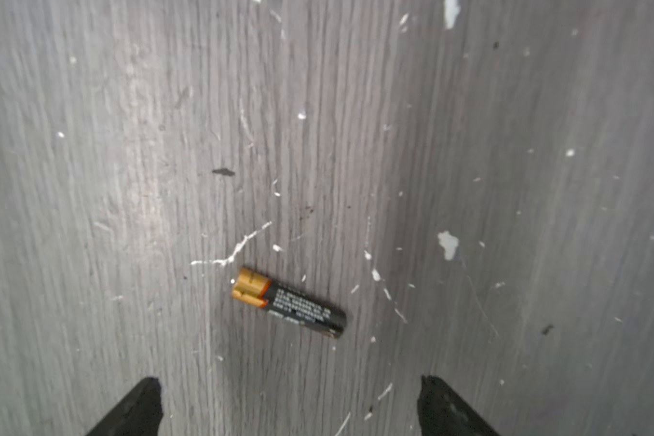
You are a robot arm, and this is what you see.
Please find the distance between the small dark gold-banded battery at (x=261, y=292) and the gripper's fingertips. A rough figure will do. 3 cm.
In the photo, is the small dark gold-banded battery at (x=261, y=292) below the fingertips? No.
